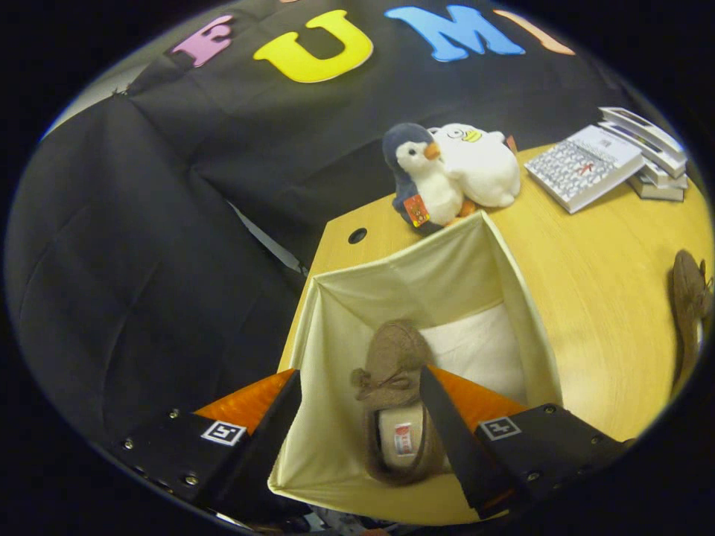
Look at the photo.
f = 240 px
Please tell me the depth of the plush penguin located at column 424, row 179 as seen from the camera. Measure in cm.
36.3 cm
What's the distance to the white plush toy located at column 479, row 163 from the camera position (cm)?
33.5 cm
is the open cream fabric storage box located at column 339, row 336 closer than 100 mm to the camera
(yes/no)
no
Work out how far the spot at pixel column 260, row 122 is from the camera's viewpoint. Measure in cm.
58.5 cm
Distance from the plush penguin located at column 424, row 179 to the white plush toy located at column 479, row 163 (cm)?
10.2 cm
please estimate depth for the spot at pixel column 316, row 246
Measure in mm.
958 mm
